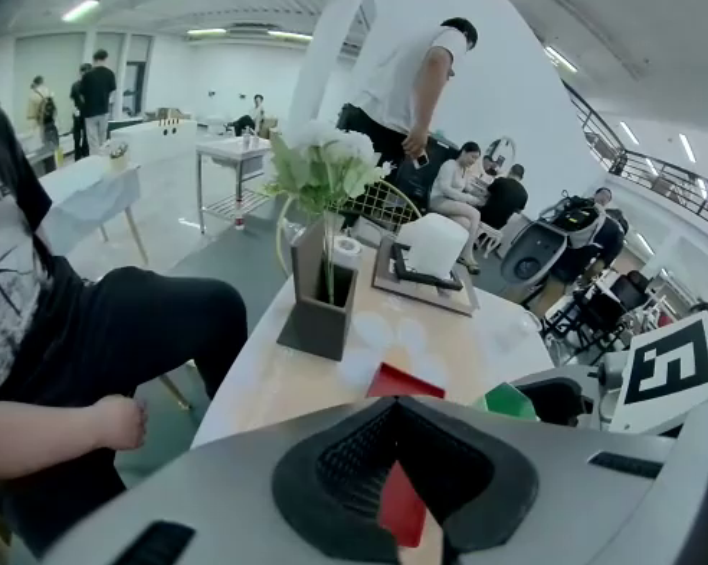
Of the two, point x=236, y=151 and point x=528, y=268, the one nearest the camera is point x=528, y=268.
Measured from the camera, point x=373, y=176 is 0.28 meters away.
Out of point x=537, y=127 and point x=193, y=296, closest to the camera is point x=193, y=296.
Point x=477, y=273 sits 1.91 meters from the camera.
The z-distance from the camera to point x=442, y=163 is 2.04 meters.
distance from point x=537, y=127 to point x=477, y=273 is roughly 2.36 meters
